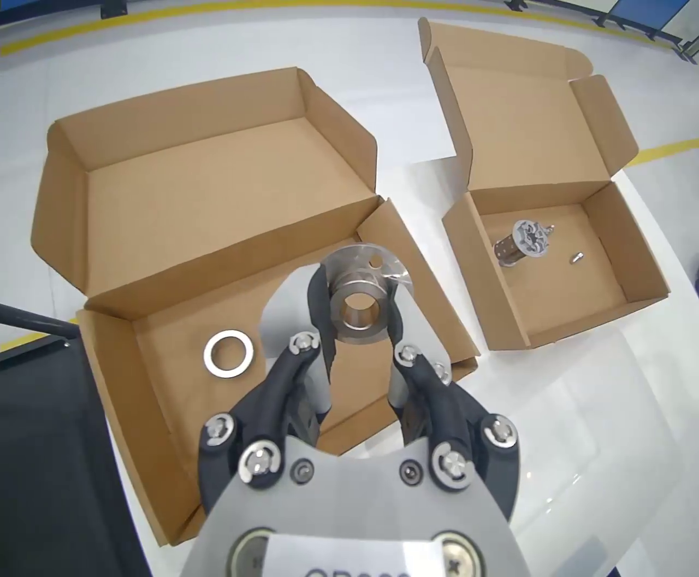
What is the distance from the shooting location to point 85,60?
82.0cm

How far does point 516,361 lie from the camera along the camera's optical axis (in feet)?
1.17

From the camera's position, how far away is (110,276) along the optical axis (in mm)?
237

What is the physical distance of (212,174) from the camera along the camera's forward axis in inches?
12.68

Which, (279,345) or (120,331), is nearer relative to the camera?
(279,345)

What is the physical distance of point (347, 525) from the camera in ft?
0.17

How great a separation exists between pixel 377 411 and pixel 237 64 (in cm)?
129.3

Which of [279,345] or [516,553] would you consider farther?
[279,345]

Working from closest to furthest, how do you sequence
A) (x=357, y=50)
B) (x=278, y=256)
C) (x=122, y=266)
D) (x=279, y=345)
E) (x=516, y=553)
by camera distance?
(x=516, y=553)
(x=279, y=345)
(x=122, y=266)
(x=278, y=256)
(x=357, y=50)

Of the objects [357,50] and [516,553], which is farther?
[357,50]

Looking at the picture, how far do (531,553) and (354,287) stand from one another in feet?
1.40

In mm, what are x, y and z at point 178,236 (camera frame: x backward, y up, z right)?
(-267, 55, -177)

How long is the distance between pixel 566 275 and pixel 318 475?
0.51m

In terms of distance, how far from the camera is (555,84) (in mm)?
408

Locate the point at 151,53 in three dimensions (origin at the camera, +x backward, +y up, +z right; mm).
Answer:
(-885, 879, -734)

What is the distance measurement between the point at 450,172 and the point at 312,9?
1450 mm

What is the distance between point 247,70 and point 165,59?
295mm

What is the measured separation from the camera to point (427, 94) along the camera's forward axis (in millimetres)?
1216

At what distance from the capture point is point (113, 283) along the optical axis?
232 mm

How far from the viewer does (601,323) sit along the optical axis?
32.8 cm

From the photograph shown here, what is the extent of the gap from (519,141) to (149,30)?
1412 millimetres

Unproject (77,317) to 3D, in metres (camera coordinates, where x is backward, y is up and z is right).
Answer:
(-0.213, -0.024, -0.236)

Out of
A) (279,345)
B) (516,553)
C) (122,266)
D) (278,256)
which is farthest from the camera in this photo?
(278,256)
